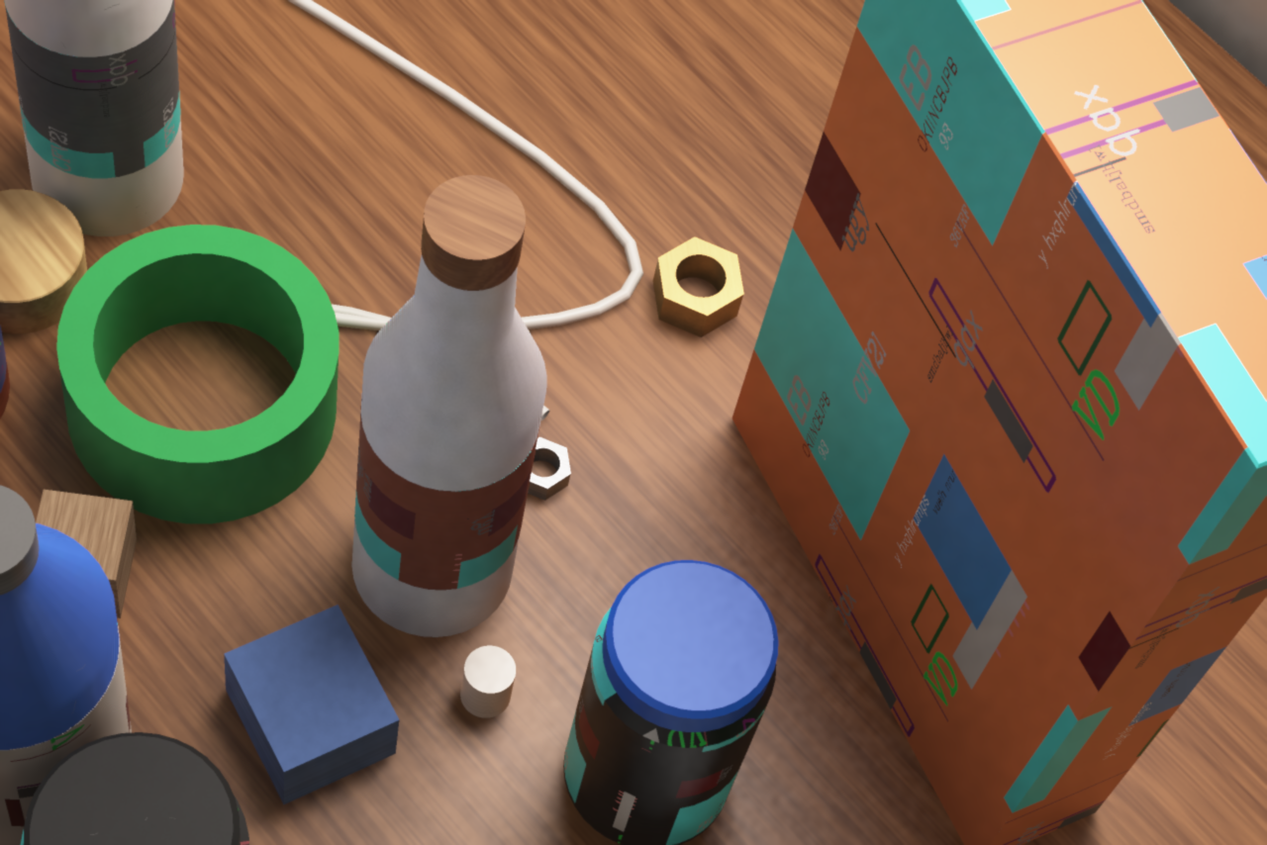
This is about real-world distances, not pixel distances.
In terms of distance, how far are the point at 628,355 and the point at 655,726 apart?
0.227 meters

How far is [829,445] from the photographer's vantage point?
0.901m

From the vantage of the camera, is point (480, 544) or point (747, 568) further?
point (747, 568)

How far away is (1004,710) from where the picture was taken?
2.747 feet

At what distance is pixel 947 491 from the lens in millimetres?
822

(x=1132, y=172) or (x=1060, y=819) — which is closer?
(x=1132, y=172)

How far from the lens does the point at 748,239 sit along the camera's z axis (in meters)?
1.027

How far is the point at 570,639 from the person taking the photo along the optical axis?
3.049ft

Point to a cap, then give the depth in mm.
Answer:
[487,681], 892 mm

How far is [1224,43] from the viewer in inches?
44.92

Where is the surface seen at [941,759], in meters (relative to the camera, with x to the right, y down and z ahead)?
(0.111, 0.121, 0.901)

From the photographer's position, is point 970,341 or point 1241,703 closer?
point 970,341

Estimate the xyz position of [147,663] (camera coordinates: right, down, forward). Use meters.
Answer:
(-0.175, 0.087, 0.904)

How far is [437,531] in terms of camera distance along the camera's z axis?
0.849 m

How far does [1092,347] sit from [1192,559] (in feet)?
0.213

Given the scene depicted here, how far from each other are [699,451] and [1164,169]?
1.057ft

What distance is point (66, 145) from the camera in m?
0.939

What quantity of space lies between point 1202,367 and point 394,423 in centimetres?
26.9
